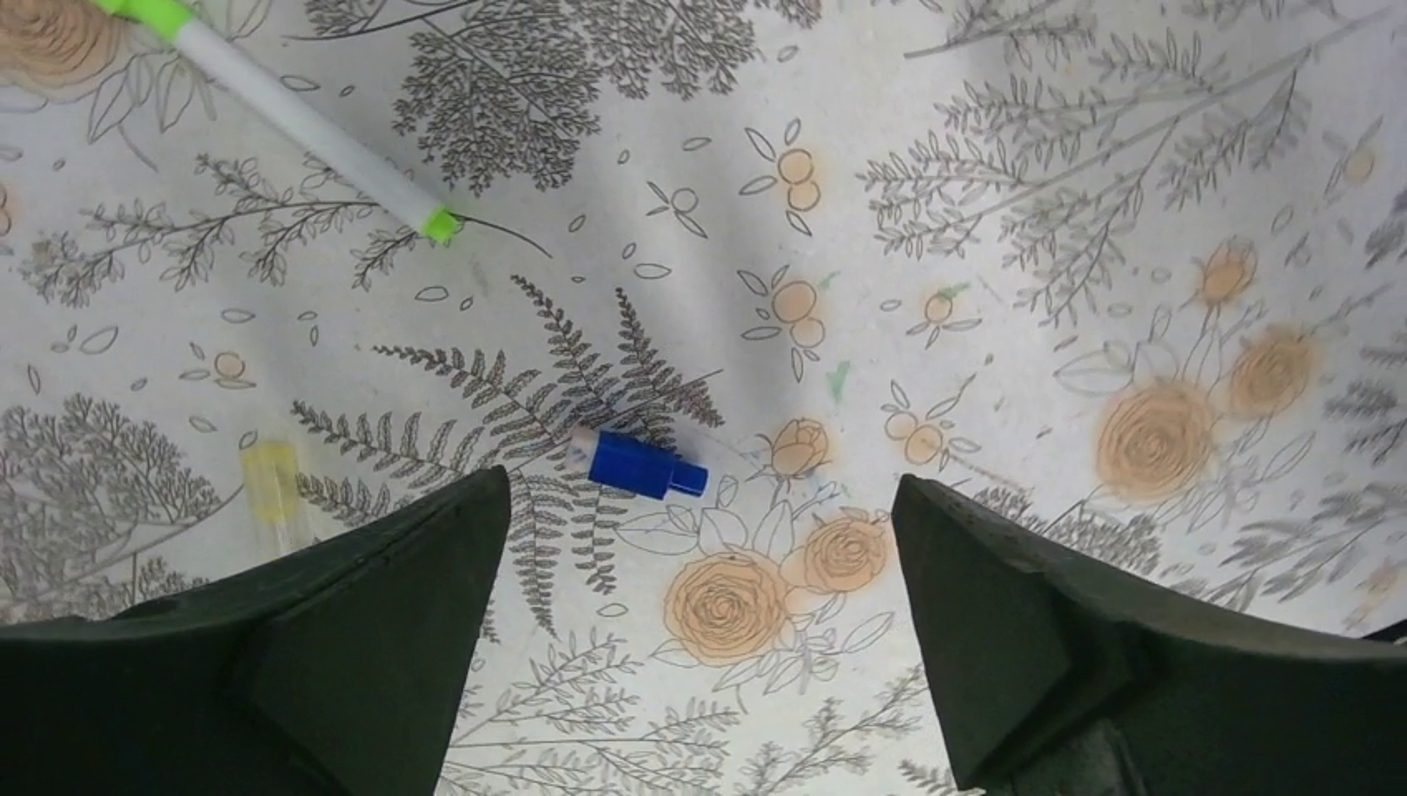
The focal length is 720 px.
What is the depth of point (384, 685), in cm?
9.6
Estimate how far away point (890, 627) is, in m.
0.236
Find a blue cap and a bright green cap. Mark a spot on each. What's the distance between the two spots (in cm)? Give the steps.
Blue cap: pixel (637, 468), depth ≈ 19.8 cm
Bright green cap: pixel (437, 231), depth ≈ 18.1 cm
Offset across the image ≈ 7.9 cm
Depth offset = 19.8 - 18.1 = 1.7 cm
Total distance = √(offset across the image² + depth offset²) = √(7.9² + 1.7²) = 8.1 cm
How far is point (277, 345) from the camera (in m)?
0.192
